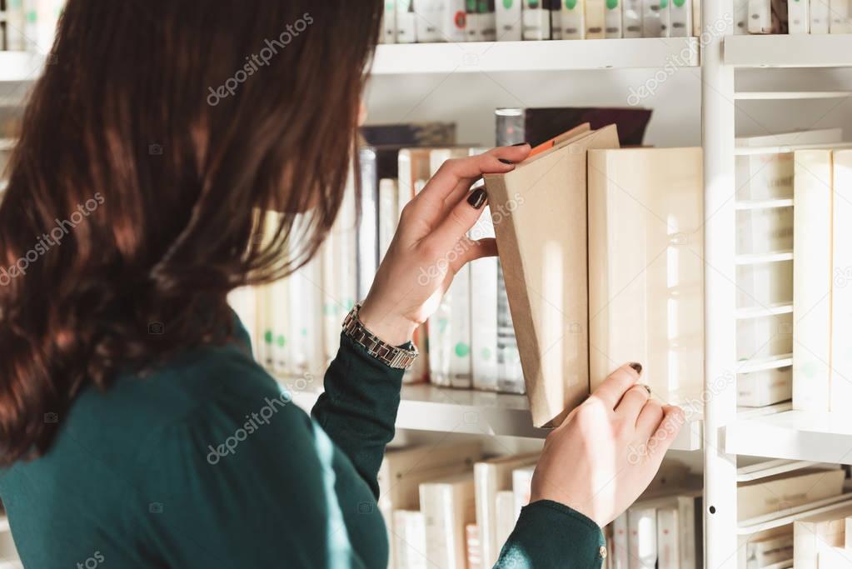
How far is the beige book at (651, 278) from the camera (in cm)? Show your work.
Opposite edges: (666, 147), (666, 402)
Actual size ≈ 21.9 cm
Size in pixels = 402 - 147 = 255 px
Focal length ≈ 2270 px
Distance from the camera = focal length × actual size / size in pixels = 2270 × 21.9 / 255 = 195.0 cm
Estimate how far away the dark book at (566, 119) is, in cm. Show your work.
Opposite edges: (496, 127), (647, 127)
Actual size ≈ 14.1 cm
Size in pixels = 647 - 496 = 151 px
Distance from the camera = focal length × actual size / size in pixels = 2270 × 14.1 / 151 = 212.0 cm
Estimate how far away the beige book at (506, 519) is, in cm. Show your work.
Opposite edges: (497, 493), (497, 556)
Actual size ≈ 6.1 cm
Size in pixels = 556 - 493 = 63 px
Distance from the camera = focal length × actual size / size in pixels = 2270 × 6.1 / 63 = 219.8 cm
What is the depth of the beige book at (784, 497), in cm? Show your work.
Opposite edges: (736, 504), (844, 475)
Actual size ≈ 10.2 cm
Size in pixels = √((844 - 736)² + (504 - 475)²) = 112 px
Distance from the camera = focal length × actual size / size in pixels = 2270 × 10.2 / 112 = 206.7 cm
